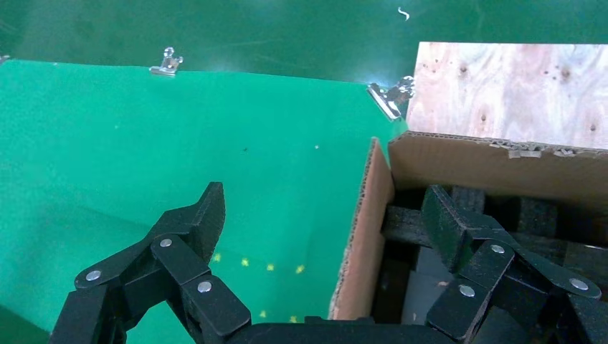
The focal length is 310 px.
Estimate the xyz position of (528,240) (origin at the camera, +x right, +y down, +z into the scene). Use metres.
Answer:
(0.269, 0.079, 0.375)

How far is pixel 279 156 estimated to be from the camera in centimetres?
57.0

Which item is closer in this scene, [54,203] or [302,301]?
[302,301]

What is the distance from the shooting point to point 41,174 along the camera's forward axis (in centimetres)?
79.6

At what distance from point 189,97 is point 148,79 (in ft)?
0.455

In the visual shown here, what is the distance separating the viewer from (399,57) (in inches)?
21.01

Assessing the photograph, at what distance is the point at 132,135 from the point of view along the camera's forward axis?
71.0 cm

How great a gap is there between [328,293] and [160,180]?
0.418m

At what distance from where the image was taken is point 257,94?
60.7 cm

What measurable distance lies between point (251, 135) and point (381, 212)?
30.0 centimetres

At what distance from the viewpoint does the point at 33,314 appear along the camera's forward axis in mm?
721

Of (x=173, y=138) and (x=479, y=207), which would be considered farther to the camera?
(x=173, y=138)

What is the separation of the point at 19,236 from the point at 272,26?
812 millimetres

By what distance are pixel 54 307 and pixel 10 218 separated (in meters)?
0.291

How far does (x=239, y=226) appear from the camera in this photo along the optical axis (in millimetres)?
570

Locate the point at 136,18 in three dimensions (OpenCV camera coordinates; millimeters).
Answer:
(-427, -397, 781)

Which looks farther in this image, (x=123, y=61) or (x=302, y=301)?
(x=123, y=61)

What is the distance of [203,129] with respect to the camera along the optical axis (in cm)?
64.0

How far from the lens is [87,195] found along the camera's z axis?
28.70 inches

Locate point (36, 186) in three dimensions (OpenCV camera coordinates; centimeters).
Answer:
(-68.9, 2.9, 79.2)

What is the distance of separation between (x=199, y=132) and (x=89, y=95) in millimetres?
376
